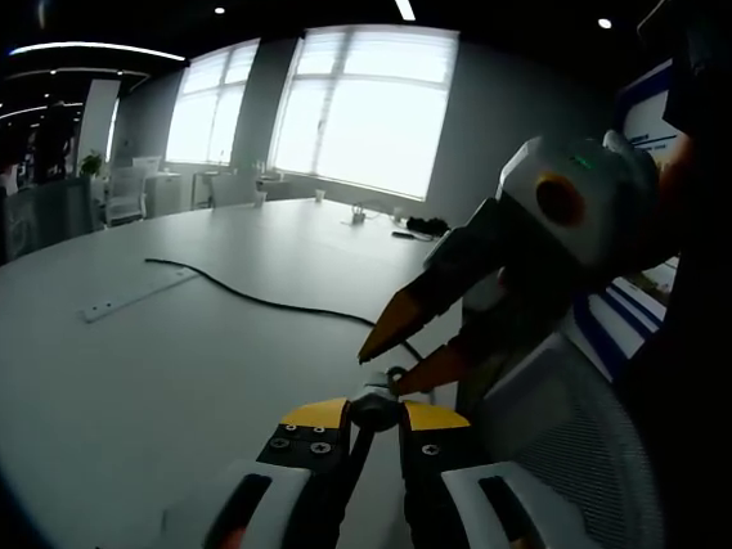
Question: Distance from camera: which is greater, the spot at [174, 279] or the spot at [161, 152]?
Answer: the spot at [161, 152]

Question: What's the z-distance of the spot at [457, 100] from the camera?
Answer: 7 ft

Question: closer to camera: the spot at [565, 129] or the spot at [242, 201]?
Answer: the spot at [242, 201]

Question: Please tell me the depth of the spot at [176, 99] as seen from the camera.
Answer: 11 ft

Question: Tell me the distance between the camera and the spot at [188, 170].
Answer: 11 ft

